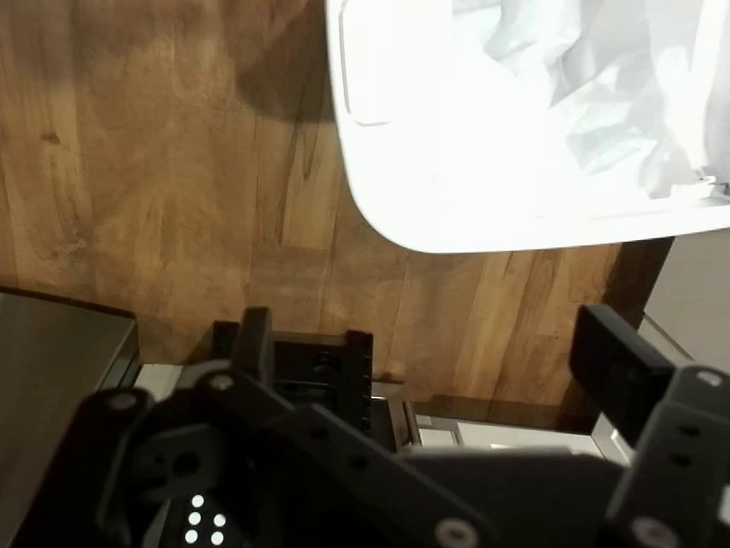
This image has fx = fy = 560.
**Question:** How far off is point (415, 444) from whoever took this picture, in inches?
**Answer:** I'd say 44.3 in.

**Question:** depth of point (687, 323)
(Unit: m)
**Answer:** It's roughly 1.086 m from the lens.

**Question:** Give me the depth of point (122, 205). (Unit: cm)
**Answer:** That's 101.6 cm.

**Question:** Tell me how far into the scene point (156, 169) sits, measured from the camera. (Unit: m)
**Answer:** Looks like 0.991 m.

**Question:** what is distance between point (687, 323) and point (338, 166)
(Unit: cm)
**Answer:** That's roughly 71.0 cm.

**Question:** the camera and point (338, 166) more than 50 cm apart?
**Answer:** yes

